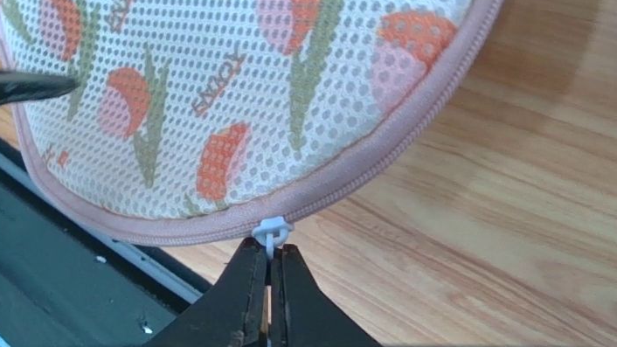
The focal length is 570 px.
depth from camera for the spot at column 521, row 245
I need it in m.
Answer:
0.162 m
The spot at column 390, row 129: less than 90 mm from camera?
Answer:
nope
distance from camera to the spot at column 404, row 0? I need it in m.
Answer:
0.129 m
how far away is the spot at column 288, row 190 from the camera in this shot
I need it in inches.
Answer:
5.2 in
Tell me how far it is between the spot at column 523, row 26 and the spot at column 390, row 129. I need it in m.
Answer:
0.049 m
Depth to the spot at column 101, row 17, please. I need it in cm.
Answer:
17.3 cm
